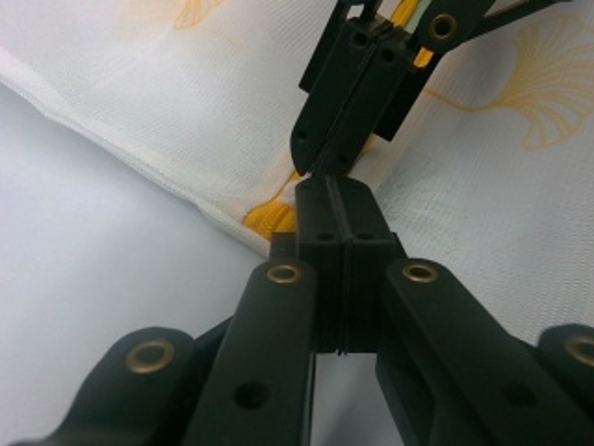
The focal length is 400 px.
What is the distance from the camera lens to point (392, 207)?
11.7cm

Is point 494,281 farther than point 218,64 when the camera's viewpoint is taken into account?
No

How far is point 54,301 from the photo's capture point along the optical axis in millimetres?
106

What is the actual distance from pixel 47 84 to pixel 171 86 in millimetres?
42

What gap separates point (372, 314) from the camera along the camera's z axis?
6.7 centimetres

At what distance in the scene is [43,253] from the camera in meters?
0.113

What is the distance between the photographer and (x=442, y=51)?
85mm

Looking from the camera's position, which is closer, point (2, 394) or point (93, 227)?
point (2, 394)

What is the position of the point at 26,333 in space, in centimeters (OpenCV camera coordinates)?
(-6.8, 2.8, 10.2)

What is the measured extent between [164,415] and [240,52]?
0.136m

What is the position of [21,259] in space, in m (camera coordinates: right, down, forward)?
(-0.077, 0.010, 0.112)

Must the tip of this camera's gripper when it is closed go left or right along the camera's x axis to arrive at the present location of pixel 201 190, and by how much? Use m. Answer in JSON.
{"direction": "left", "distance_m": 0.040}

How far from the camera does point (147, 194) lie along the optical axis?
122mm

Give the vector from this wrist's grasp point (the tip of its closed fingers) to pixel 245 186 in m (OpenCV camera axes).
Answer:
(-0.027, -0.013, 0.008)

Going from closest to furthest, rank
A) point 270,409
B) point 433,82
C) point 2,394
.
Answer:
point 270,409, point 2,394, point 433,82

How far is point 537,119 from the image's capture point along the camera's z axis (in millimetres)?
127

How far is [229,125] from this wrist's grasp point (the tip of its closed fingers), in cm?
5.3

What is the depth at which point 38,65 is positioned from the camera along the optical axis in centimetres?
14.4

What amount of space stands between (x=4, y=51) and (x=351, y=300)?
0.510ft

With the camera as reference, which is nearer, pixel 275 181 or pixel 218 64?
pixel 275 181

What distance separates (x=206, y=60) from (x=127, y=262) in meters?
0.081

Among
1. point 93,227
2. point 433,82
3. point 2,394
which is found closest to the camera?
point 2,394

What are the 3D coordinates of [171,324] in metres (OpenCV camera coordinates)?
(-0.032, 0.025, 0.102)

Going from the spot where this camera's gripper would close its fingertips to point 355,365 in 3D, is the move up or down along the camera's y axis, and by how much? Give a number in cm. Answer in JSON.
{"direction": "down", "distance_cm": 3.1}

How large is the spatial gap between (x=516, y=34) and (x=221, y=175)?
0.114 m

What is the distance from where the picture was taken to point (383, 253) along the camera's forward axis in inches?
2.49

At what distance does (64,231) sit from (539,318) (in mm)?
130
